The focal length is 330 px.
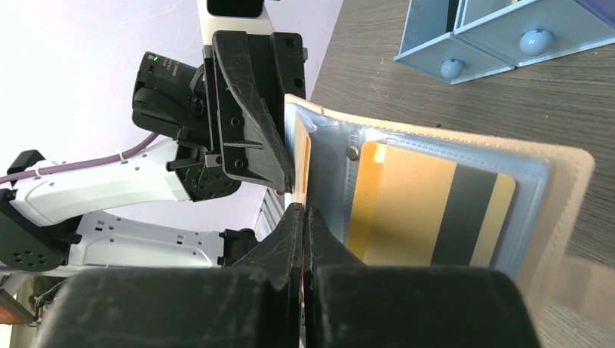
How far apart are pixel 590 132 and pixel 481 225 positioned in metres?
0.189

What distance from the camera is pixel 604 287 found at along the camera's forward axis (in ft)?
0.635

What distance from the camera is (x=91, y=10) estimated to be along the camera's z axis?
23.82 inches

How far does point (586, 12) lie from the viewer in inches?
7.60

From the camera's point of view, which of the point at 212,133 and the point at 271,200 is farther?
the point at 271,200

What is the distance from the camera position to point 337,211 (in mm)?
137

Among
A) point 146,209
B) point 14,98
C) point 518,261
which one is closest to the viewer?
point 518,261

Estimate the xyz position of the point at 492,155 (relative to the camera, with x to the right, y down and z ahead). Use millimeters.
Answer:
(54, -5, 94)

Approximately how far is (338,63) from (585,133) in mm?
460

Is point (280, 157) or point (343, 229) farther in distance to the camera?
point (280, 157)

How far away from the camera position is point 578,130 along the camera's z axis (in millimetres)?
224

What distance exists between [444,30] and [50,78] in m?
0.695

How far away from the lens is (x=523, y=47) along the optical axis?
0.230 m

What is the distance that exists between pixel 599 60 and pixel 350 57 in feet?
1.318

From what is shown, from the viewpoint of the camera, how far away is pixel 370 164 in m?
0.125

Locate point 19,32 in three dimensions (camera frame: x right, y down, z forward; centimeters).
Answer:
(-51.5, -25.3, 58.6)

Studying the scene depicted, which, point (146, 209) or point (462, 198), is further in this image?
point (146, 209)

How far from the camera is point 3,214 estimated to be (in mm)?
340

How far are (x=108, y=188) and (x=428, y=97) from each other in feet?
1.216

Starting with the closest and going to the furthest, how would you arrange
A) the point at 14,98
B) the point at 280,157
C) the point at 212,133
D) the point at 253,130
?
1. the point at 280,157
2. the point at 253,130
3. the point at 212,133
4. the point at 14,98

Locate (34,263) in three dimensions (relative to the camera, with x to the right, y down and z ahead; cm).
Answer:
(-32.9, 10.8, 39.3)

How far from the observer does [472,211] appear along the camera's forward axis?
0.099 meters

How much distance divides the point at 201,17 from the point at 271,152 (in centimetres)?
12.8
